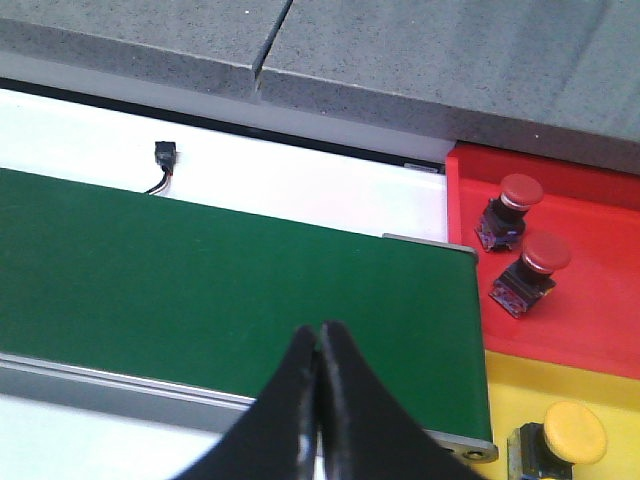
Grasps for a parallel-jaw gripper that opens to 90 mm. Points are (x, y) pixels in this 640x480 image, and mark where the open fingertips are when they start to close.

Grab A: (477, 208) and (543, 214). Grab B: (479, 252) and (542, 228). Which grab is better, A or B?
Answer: A

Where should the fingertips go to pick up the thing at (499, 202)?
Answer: [[481, 208], [538, 211]]

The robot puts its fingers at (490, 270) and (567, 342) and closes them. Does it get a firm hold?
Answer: No

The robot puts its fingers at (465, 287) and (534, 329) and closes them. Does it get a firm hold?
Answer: No

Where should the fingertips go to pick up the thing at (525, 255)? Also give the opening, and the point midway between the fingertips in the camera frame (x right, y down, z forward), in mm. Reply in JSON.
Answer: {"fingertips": [[501, 250], [565, 290]], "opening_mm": 58, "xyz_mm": [181, 35, 415]}

